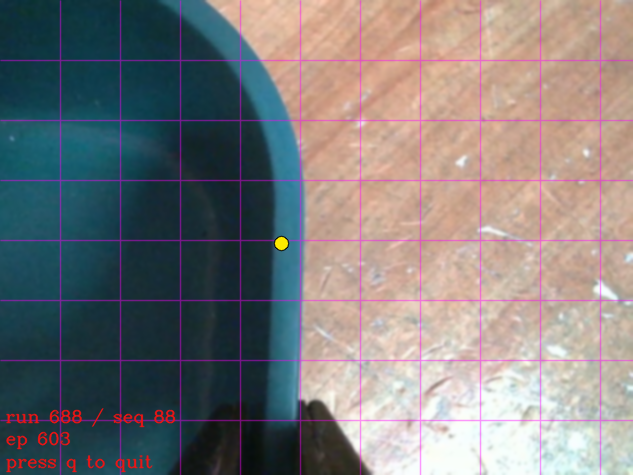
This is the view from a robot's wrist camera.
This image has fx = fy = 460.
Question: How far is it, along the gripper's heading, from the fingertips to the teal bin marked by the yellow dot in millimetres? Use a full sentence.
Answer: Depth-wise, along the approach, the teal bin marked by the yellow dot lies in front of the fingers by 9 mm.

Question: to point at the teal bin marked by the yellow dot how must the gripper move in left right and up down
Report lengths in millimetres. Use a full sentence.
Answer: The horizontal and vertical correction to target the teal bin marked by the yellow dot is 2 mm to the right and 37 mm up.

